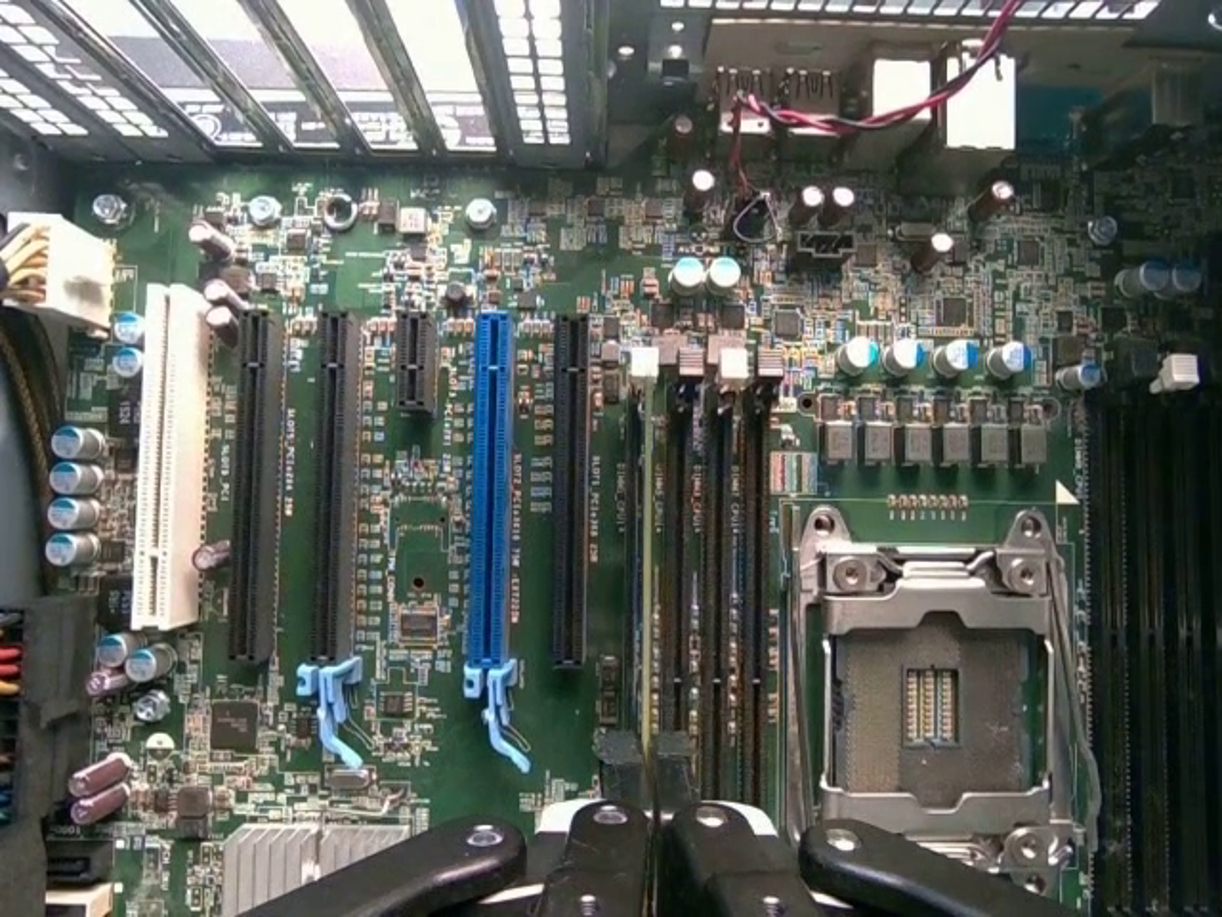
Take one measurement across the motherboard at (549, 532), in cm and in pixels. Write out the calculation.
True span ~ 27.2 cm
Edge pixels: (54, 538), (1085, 526)
Span in the image = sqrt((1085 - 54)**2 + (538 - 526)**2) = 1031 px
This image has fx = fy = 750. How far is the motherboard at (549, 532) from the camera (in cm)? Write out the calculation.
Depth = focal length * true span / span in the image = 750 * 27.2 / 1031 = 19.8 cm
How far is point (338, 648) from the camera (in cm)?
19.2
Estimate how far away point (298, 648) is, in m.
0.20
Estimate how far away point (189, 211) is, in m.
0.20
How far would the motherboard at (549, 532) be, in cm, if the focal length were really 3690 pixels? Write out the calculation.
Depth = focal length * true span / span in the image = 3690 * 27.2 / 1031 = 97.4 cm
